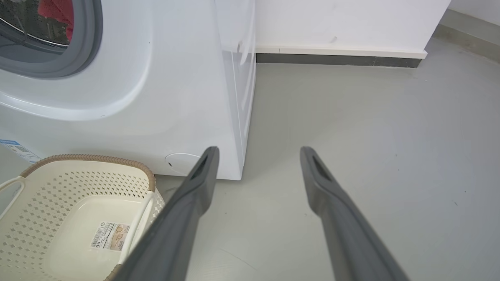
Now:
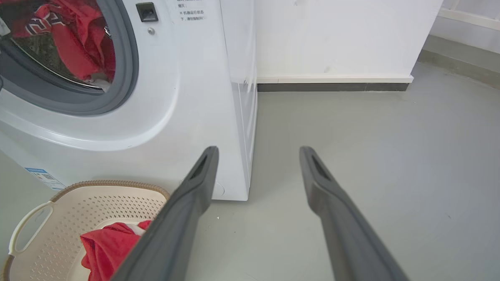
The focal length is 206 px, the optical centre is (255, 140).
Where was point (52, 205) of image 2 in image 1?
[23, 180]
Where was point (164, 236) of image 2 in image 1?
on the gripper
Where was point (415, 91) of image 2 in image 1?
[427, 69]
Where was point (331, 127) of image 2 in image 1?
[335, 104]
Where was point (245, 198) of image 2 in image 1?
[238, 177]
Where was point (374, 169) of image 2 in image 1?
[379, 151]
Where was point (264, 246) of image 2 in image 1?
[256, 229]
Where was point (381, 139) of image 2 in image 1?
[388, 119]
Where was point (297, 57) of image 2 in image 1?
[302, 24]
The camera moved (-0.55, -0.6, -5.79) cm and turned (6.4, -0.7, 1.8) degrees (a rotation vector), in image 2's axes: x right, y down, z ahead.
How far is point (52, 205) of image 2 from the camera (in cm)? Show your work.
Same point in image 1: (23, 180)
Lens distortion: too large to triangulate
Depth ≈ 44.4 cm
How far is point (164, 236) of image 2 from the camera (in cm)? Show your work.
Same point in image 1: it moves with the camera, so can't triangulate
Depth ≈ 6.3 cm
